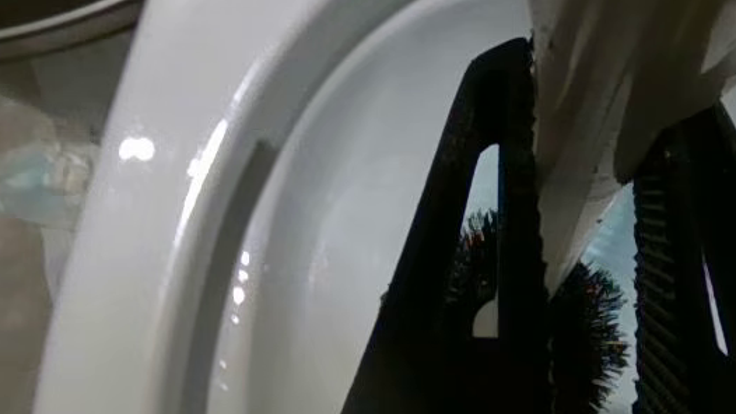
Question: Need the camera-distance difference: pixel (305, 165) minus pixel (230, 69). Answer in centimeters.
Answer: 7.0 cm farther.

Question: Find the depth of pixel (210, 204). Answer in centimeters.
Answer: It's roughly 34.2 cm from the lens.

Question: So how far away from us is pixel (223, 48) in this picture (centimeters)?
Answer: 34.3 cm or so.

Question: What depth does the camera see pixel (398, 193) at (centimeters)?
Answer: About 45.5 cm from the camera.

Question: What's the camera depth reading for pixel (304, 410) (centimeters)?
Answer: Looks like 42.5 cm.

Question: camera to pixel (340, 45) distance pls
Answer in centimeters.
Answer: Around 37.8 cm.

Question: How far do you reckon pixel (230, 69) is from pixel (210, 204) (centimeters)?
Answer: About 5.0 cm, straight-line.

